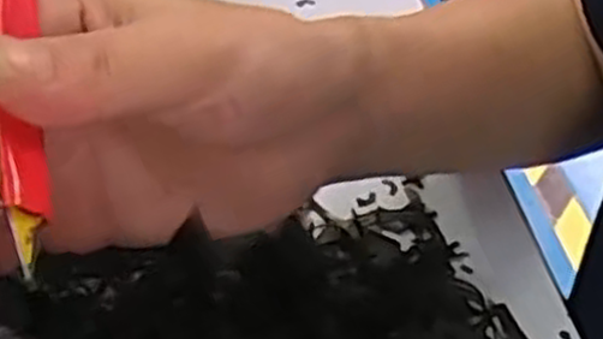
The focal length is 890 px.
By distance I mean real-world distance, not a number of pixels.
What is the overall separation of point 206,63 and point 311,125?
0.045m

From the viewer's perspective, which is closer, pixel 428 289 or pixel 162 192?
pixel 162 192

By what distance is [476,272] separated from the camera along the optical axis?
1.156 feet

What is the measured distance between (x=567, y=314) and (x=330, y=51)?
168 millimetres

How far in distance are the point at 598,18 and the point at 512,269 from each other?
98 millimetres

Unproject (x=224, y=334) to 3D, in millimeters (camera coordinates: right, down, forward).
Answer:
(-23, 48, 262)

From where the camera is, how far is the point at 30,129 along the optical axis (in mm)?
162

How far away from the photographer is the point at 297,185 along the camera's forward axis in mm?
235

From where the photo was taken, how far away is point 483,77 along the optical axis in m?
0.315

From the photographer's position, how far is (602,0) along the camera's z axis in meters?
0.345

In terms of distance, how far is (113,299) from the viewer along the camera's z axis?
0.241 meters

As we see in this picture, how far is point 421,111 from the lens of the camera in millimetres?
279

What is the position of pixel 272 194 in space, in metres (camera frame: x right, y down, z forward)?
(-0.008, 0.006, 0.231)

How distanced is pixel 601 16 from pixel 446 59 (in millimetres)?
82

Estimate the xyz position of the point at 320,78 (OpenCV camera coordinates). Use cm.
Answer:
(0.4, -2.2, 21.7)

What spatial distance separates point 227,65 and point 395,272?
14.7cm

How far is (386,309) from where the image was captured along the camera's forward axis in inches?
11.79

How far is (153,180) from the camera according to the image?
0.736ft
